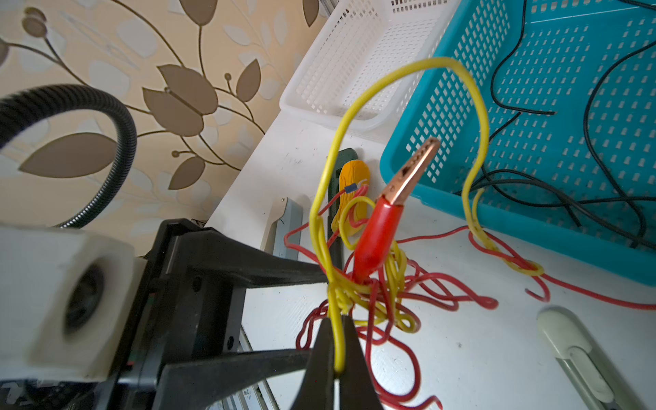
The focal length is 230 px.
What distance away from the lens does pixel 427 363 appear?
248mm

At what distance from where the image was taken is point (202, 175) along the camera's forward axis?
655 mm

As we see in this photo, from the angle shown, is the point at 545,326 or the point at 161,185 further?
the point at 161,185

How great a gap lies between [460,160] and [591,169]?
12.2 cm

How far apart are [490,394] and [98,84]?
2.552ft

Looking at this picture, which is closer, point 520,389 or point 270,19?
point 520,389

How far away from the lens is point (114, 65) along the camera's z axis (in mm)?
469

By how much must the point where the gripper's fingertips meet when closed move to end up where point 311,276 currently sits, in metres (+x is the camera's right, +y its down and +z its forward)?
(-0.014, -0.007, 0.042)

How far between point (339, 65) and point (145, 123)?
18.31 inches

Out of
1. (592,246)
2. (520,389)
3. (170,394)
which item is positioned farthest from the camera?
(520,389)

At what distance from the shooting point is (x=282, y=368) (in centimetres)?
11.1

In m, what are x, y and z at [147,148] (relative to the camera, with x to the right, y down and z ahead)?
(-0.457, -0.113, 0.555)

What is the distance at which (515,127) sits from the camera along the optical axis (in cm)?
28.9

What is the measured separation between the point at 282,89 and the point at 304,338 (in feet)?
2.116

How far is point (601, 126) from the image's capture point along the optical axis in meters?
0.242

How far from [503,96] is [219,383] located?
407 millimetres

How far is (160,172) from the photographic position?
590 millimetres

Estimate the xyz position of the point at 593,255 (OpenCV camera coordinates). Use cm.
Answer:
(15.7, 3.3, 14.0)

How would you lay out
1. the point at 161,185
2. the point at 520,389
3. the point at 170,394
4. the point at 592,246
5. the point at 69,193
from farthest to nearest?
1. the point at 161,185
2. the point at 69,193
3. the point at 520,389
4. the point at 592,246
5. the point at 170,394

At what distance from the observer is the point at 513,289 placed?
23.3cm

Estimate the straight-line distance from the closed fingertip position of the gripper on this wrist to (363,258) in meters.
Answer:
0.030

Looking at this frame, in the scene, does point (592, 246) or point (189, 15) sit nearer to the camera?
point (592, 246)

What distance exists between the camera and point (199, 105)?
23.11 inches

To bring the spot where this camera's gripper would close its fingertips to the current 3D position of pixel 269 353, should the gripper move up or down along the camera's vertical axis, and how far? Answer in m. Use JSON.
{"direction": "down", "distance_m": 0.021}

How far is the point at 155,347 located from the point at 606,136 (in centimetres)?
40.5

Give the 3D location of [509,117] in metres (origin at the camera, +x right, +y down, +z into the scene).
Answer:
(0.224, -0.098, 0.297)

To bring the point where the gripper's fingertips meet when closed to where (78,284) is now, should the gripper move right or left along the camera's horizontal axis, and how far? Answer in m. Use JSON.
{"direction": "left", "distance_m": 0.076}
